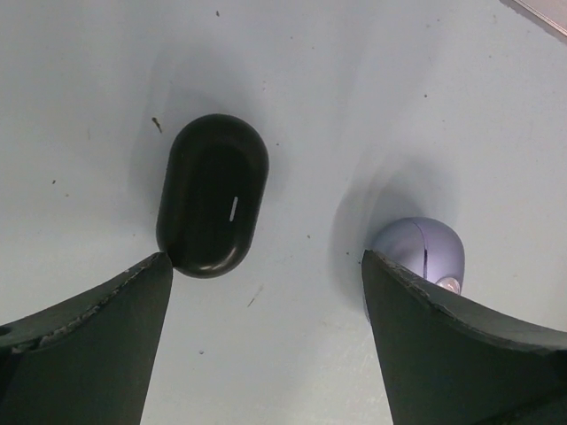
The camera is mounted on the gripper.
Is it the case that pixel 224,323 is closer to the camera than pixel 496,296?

Yes

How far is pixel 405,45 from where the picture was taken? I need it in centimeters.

17.2

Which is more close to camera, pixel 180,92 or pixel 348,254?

pixel 180,92

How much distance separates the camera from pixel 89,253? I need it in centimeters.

16.0

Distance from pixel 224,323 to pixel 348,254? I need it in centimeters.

7.0

